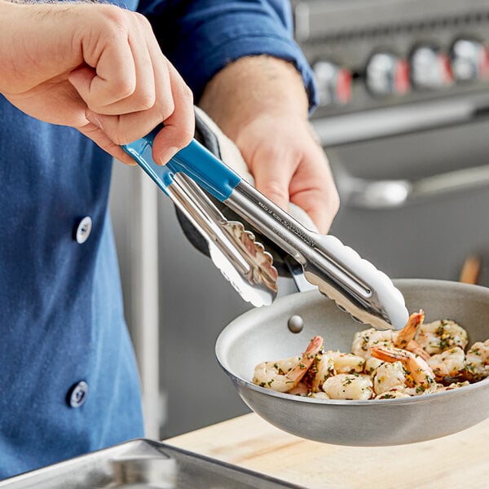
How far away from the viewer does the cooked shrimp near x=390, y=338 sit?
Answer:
~1123 mm.
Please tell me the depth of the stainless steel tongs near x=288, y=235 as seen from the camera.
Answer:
~995 mm.
